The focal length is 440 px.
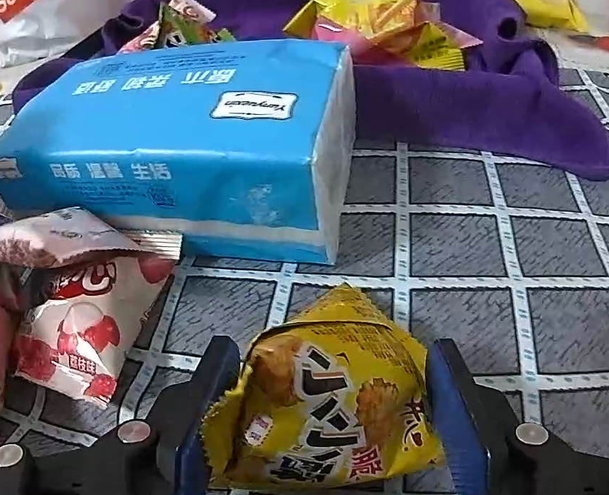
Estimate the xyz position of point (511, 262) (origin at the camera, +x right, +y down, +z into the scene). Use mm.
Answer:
(79, 6, 155)

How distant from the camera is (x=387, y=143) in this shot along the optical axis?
0.214 metres

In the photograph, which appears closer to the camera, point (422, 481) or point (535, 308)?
point (422, 481)

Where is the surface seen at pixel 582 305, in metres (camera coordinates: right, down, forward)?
(0.100, 0.022, 0.136)

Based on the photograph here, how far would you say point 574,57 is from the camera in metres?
0.279

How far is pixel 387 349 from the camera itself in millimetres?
105

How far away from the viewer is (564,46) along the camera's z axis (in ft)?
0.959

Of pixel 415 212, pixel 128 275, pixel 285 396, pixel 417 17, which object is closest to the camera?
pixel 285 396

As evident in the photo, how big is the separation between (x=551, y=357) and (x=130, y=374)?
14.4 centimetres

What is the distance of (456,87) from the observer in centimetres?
18.7

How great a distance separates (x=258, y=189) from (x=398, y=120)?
3.97 inches

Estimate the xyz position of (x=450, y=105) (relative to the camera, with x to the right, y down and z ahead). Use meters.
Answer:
(0.068, -0.067, 0.193)

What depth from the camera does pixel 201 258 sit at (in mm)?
175

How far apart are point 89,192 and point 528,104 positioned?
0.642ft

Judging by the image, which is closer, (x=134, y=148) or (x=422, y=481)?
(x=422, y=481)

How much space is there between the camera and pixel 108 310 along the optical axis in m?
0.141

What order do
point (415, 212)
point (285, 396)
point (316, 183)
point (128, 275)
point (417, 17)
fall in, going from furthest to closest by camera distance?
1. point (417, 17)
2. point (415, 212)
3. point (128, 275)
4. point (316, 183)
5. point (285, 396)

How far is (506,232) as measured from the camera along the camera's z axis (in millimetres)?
166

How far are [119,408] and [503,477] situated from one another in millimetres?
119

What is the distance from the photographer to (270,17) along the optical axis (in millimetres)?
352

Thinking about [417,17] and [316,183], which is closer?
[316,183]

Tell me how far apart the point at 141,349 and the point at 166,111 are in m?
0.086

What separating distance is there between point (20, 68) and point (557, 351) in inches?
22.25
